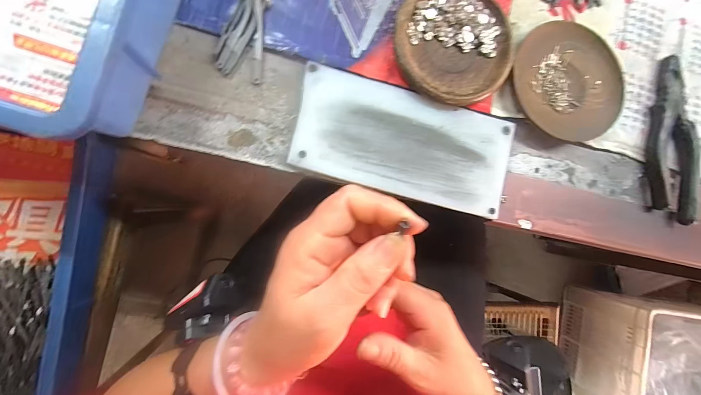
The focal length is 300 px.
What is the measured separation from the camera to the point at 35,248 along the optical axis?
382 millimetres

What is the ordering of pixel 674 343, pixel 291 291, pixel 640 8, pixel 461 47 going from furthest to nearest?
pixel 674 343
pixel 640 8
pixel 461 47
pixel 291 291

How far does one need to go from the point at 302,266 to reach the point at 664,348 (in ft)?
3.82

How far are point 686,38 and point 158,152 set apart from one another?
0.96m

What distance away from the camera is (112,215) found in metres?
0.39

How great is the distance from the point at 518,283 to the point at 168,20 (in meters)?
1.26

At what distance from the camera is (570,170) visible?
297 mm

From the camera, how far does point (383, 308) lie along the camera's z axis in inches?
6.86

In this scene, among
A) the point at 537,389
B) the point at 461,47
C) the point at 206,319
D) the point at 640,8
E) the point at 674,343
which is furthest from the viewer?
the point at 674,343

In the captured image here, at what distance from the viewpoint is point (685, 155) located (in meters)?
0.30

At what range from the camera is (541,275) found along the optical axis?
1.05m

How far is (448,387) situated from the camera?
214 mm

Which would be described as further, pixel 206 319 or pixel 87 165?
pixel 87 165

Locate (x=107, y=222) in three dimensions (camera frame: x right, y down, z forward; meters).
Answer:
(-0.315, 0.032, 0.385)

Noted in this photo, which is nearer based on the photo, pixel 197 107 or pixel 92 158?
pixel 197 107

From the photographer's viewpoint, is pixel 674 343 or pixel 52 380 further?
pixel 674 343

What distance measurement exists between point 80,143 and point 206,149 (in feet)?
0.59

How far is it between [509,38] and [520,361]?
0.30 m

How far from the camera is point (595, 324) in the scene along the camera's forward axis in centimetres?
88.5

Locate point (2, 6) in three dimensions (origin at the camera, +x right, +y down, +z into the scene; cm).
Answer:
(-26.9, -14.8, 22.9)

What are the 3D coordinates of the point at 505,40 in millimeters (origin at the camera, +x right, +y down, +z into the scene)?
(146, -147, 278)

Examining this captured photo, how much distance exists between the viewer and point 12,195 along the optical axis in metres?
0.38

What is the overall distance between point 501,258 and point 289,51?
3.826ft
